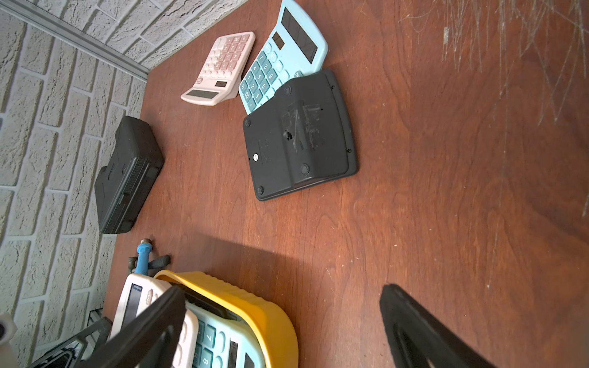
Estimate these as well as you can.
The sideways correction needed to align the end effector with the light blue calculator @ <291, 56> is 0.7 cm right.
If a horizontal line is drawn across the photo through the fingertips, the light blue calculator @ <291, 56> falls above it.
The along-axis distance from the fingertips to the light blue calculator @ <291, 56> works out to 24.9 cm.
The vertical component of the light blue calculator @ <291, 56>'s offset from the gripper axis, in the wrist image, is 10.2 cm up.
